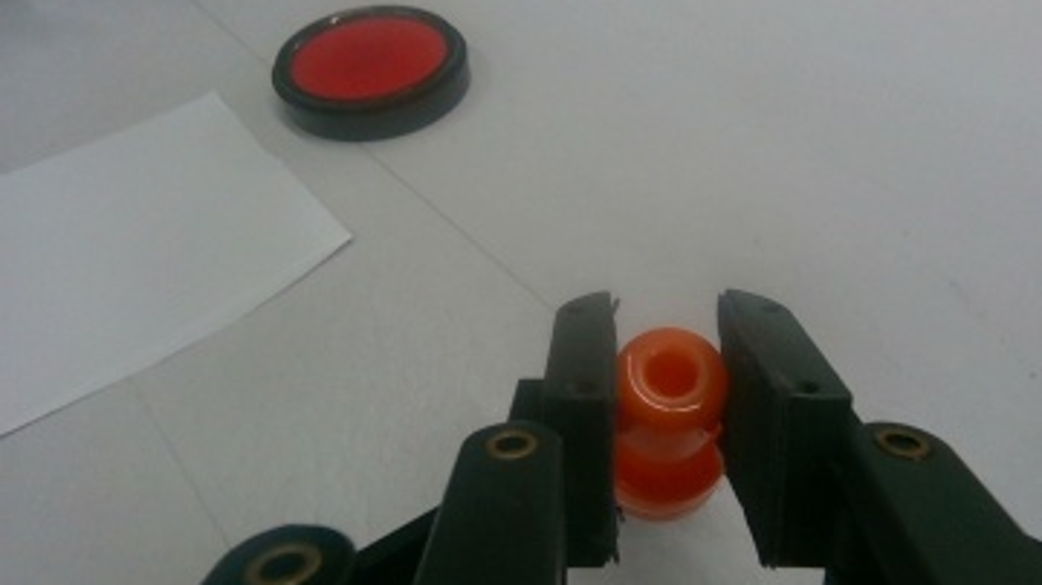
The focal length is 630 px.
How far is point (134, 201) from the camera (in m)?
0.199
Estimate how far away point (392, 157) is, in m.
0.211
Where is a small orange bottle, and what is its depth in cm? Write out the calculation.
Pixel: (670, 366)
Opposite edges: (672, 328), (672, 516)
Size in pixels = 516 − 328 = 188 px
Real size ≈ 2.9 cm
Distance = focal length × real size ÷ size in pixels = 630 × 2.9 ÷ 188 = 9.7 cm
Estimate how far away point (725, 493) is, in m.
0.141
